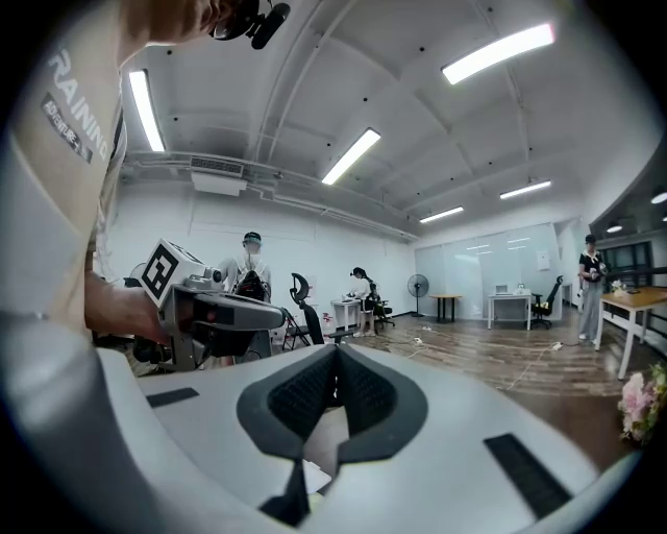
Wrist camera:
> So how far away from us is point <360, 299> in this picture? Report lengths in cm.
Roughly 373.0 cm.
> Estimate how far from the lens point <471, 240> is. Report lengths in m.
3.704 m, roughly.
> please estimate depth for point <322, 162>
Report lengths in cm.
307.0 cm or so.
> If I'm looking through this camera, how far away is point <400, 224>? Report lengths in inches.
Close to 195.6 in.
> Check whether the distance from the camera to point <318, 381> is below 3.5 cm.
nope
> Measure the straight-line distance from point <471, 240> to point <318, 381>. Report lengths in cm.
My estimate is 538.4 cm.
